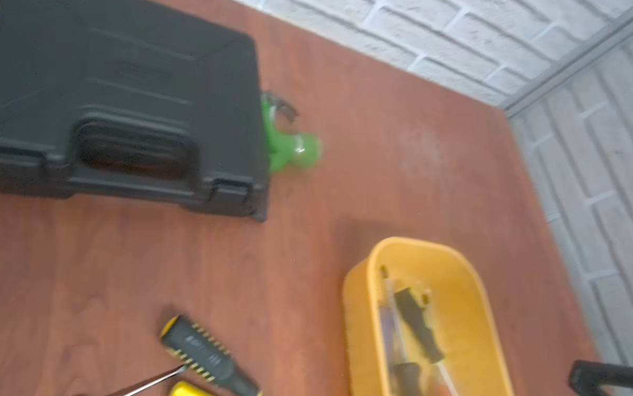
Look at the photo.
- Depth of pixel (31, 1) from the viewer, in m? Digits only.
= 0.269
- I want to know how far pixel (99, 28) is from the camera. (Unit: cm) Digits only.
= 29.2
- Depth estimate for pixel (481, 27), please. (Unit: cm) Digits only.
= 65.9
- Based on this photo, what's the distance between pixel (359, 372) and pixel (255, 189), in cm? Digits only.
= 19.2
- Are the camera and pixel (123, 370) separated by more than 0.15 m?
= yes
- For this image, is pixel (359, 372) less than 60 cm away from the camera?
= yes
